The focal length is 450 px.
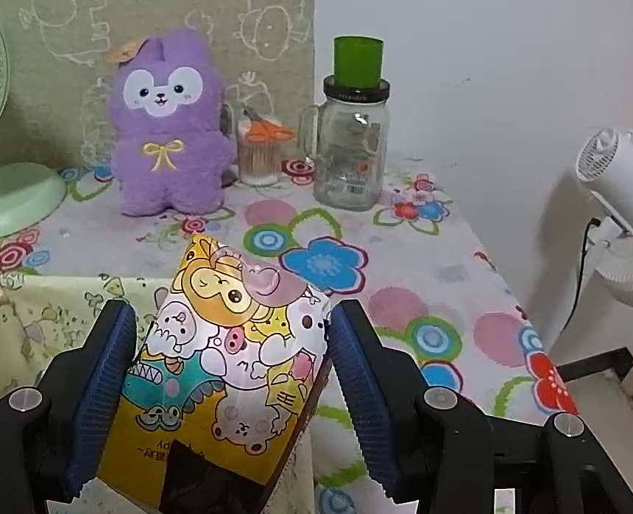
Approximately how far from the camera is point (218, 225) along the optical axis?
0.47 metres

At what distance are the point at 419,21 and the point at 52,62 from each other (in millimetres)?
494

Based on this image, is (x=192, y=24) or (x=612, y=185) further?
(x=612, y=185)

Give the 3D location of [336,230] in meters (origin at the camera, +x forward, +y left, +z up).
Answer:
(0.480, -0.021, 0.027)

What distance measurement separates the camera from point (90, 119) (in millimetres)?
538

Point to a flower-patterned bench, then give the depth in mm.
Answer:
(420, 281), 421 mm

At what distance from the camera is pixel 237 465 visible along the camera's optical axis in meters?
0.10

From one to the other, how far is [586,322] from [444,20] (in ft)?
2.91

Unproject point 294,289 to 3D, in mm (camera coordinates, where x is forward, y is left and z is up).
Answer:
(123, 6, -9)

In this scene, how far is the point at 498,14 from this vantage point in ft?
1.77

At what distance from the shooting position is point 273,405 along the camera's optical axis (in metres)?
0.11

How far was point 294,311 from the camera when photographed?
0.12 metres

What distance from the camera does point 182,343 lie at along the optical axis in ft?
0.35

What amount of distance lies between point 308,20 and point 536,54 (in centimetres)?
35.6

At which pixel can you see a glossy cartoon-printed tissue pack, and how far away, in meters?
(229,355), 0.109 meters

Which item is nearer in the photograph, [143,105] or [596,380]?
[143,105]

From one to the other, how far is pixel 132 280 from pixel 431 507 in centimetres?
23.0

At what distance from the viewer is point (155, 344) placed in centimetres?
10.3

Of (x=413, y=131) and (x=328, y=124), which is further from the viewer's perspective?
(x=413, y=131)
